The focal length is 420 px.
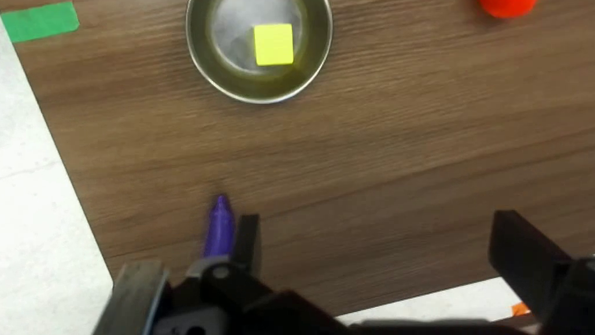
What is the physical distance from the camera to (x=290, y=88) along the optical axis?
0.375 m

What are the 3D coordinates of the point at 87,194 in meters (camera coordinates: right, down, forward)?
(-0.207, 0.027, 0.422)

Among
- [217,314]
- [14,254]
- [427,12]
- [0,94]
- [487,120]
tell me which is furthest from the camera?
[14,254]

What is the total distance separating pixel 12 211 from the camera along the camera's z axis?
1.086 m

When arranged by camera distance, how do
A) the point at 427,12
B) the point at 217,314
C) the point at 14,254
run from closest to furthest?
the point at 217,314 → the point at 427,12 → the point at 14,254

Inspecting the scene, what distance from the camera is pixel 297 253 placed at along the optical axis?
474 millimetres

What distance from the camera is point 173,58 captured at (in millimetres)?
390

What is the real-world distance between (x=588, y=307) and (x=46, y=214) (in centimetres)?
123.7

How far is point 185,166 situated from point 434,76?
0.263 meters

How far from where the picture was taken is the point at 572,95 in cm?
44.5

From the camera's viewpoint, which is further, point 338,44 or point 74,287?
point 74,287

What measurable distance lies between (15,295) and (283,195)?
3.555ft

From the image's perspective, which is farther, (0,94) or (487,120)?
(0,94)

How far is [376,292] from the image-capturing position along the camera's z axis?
1.654ft

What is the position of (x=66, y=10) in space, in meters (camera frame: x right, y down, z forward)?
(-0.196, -0.132, 0.368)

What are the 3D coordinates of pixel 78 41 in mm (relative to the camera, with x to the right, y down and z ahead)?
(-190, -109, 377)

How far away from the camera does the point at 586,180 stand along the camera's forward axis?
0.481m

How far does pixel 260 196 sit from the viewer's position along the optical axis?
0.446 m

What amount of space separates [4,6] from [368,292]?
0.456 meters

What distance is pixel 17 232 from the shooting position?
110.4 cm

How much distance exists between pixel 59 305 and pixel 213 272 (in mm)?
1300

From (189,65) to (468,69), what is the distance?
27.1cm

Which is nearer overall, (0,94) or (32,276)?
(0,94)
